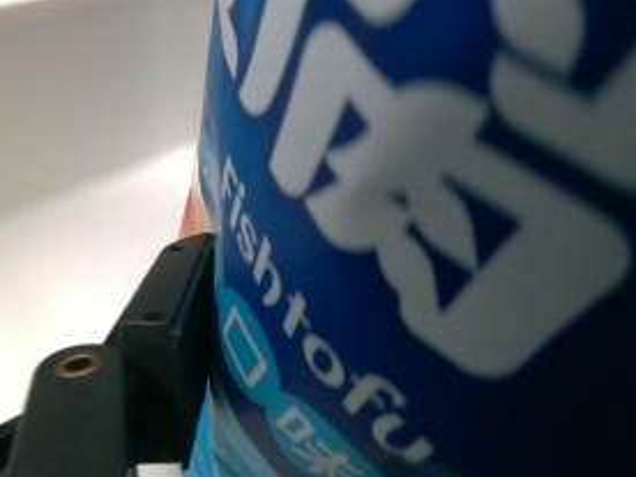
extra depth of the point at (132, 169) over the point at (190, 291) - 128 mm
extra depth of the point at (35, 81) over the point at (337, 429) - 95 mm
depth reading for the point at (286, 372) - 67 mm
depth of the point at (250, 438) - 79 mm
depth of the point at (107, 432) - 59 mm
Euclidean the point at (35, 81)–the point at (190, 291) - 121 mm
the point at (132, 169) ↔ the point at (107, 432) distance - 171 mm
